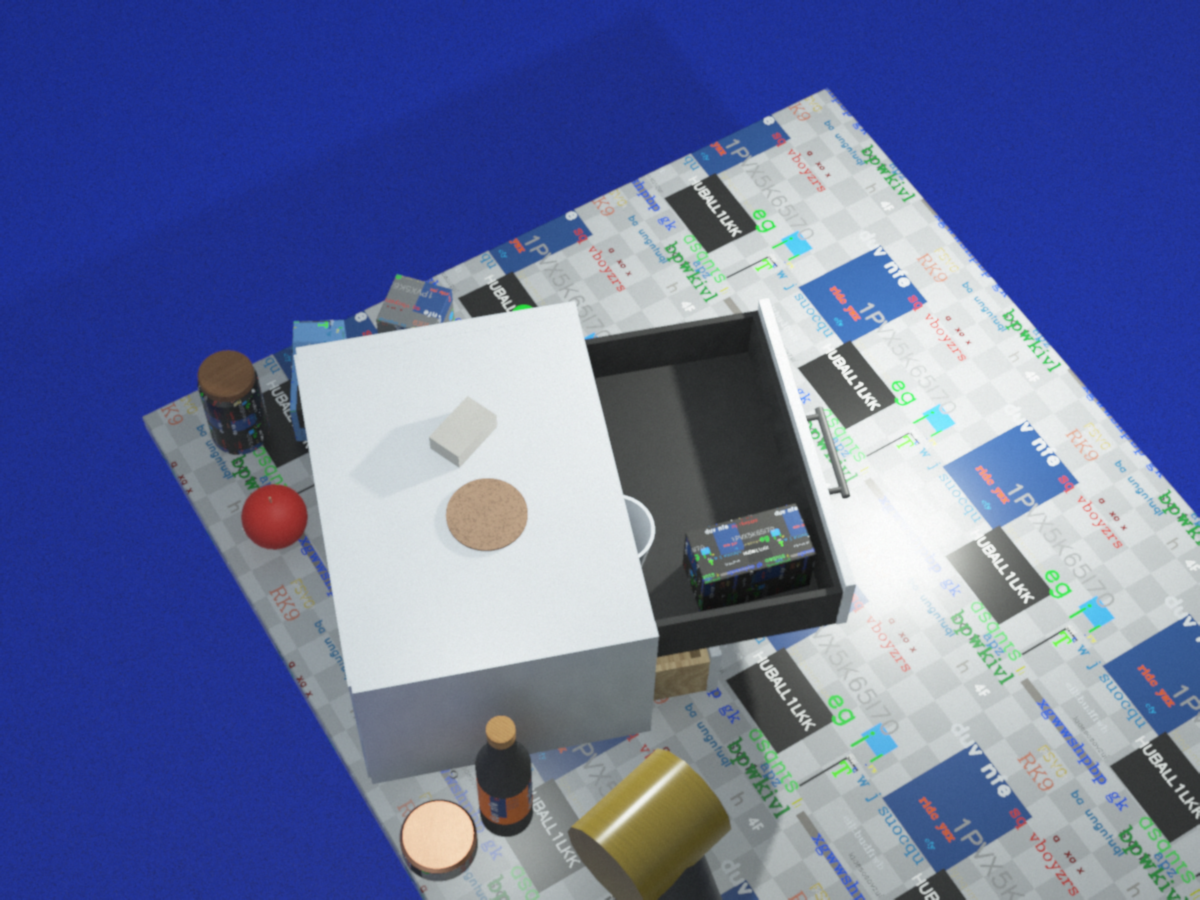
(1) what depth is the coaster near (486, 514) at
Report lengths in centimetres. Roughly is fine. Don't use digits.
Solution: Two hundred twenty-four centimetres
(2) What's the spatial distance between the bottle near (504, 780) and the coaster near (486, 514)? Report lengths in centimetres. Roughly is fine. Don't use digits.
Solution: Twenty-eight centimetres
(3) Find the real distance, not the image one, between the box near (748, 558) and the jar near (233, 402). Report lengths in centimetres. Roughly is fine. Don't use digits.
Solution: Sixty-five centimetres
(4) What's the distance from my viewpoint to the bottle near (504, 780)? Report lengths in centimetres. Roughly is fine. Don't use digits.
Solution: Two hundred nineteen centimetres
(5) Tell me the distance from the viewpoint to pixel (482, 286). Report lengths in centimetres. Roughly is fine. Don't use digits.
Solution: Two hundred seventy-one centimetres
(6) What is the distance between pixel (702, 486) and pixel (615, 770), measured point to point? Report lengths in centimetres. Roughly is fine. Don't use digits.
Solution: Thirty-four centimetres
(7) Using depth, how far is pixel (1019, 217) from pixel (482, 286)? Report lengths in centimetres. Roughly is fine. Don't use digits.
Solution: One hundred fifty centimetres
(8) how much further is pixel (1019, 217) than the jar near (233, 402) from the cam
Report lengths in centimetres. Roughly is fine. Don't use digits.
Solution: One hundred thirty-nine centimetres
